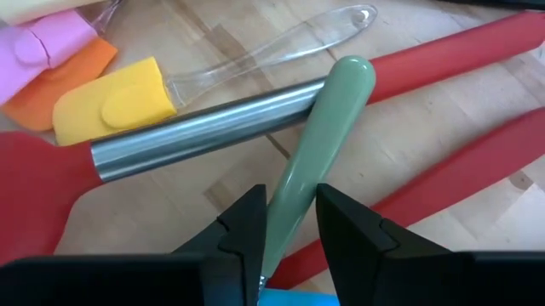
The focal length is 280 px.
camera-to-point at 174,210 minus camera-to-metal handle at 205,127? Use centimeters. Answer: Depth difference is 2.4 cm.
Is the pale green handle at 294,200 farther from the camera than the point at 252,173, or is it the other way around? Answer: The point at 252,173 lies farther out.
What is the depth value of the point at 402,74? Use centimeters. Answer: Around 12.9 cm.
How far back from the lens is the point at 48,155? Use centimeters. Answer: The camera is 11.2 cm from the point at 48,155.
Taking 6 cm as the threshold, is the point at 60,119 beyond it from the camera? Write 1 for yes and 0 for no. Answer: 1
